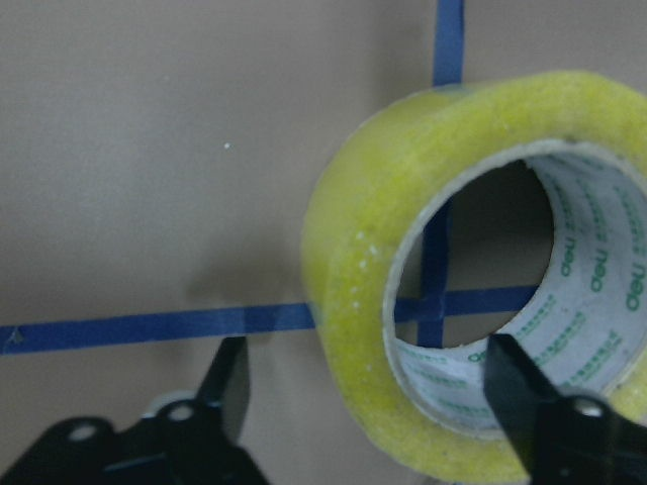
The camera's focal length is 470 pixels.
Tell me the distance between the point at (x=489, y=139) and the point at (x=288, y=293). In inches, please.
~3.4 inches
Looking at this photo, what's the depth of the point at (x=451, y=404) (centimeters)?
~13.9 centimeters
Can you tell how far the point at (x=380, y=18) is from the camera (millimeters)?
~143 millimeters
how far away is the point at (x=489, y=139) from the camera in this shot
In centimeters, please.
~11.0 centimeters
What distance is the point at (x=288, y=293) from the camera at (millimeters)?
~164 millimeters
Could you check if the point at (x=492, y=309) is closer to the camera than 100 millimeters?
No
